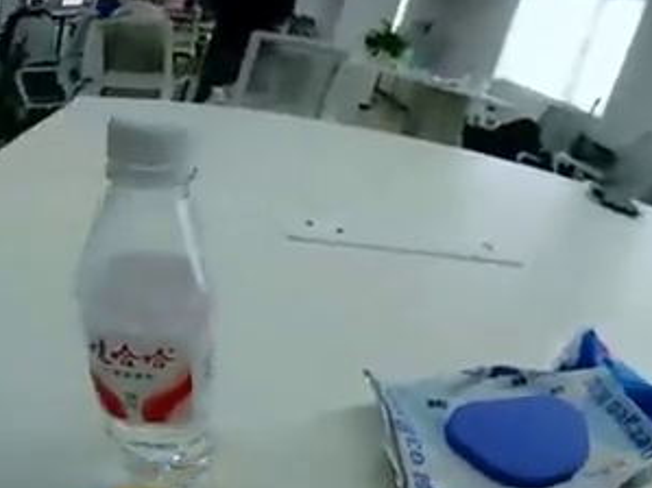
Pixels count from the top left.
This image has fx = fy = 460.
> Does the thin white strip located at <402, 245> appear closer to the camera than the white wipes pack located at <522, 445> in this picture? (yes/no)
No
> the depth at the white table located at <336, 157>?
78.1 cm
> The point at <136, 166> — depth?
13.6 cm
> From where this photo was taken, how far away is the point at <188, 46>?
303.6 cm
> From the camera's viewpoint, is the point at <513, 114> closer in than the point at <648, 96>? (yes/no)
No
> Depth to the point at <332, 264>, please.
44.7 cm
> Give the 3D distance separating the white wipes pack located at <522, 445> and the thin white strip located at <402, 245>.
29.5 cm
